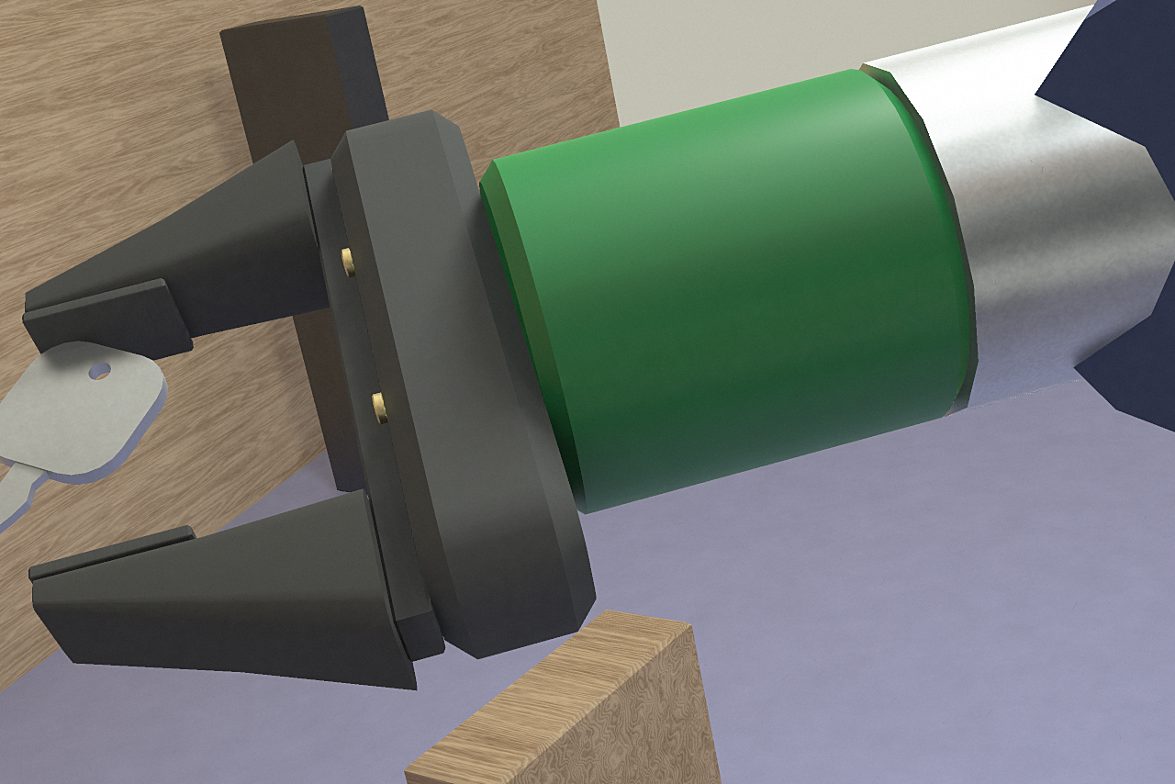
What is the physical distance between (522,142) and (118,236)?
1.703 m

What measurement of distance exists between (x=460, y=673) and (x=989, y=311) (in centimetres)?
216.2

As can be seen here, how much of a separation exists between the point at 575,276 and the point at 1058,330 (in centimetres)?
8.0

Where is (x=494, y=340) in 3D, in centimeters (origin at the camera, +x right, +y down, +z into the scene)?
(-1.5, -0.8, 25.3)

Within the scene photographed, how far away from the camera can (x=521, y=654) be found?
2.377 meters

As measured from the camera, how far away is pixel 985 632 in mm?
2172

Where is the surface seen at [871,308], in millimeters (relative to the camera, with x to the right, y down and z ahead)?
(44, -13, 248)

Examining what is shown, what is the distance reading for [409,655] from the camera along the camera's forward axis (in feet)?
0.792

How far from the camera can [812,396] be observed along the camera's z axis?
25.4cm

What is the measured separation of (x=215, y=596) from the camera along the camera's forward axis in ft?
0.772

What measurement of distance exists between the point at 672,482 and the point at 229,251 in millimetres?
90

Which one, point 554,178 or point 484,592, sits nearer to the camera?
point 484,592

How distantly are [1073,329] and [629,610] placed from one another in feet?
7.280

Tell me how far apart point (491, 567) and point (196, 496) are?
2.947 m

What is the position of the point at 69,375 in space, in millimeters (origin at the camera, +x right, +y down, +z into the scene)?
(-91, -3, 279)

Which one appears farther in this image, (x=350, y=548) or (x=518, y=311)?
(x=518, y=311)

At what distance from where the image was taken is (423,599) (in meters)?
0.236

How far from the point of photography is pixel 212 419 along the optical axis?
123.25 inches

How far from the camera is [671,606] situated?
2433 millimetres

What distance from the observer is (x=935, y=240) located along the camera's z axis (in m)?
0.248
